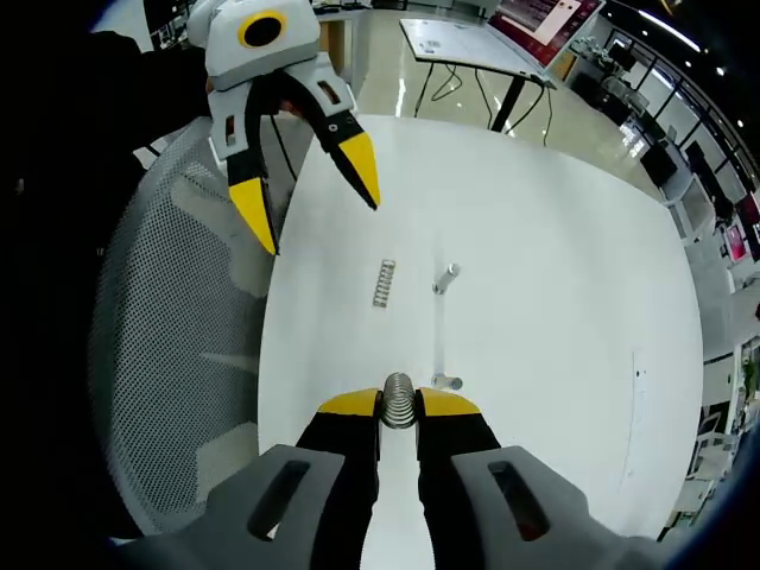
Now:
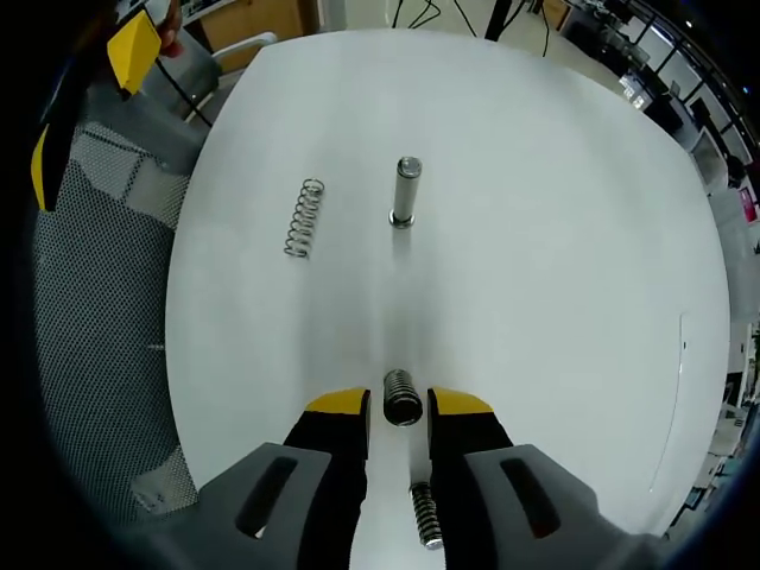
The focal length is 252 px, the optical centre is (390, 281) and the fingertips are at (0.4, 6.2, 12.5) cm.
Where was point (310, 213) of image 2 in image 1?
[387, 280]
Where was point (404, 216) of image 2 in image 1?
[442, 287]
